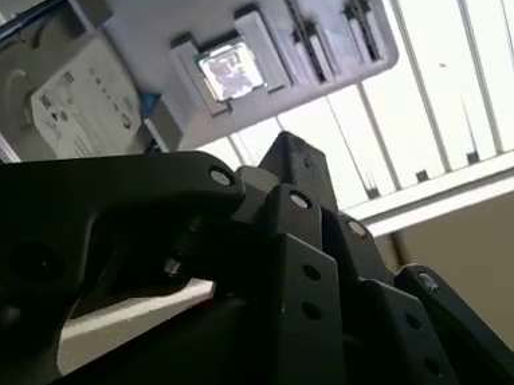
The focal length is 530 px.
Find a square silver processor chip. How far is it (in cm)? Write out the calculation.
Location: (228, 66)
Endpoints: (219, 47), (243, 95)
Span in the image = sqrt((243 - 219)**2 + (95 - 47)**2) = 54 px
Real span ~ 3.5 cm
Distance = focal length * real span / span in the image = 530 * 3.5 / 54 = 34.4 cm
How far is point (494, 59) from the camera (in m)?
0.359
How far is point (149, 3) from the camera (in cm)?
33.6
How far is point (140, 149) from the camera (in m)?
0.336
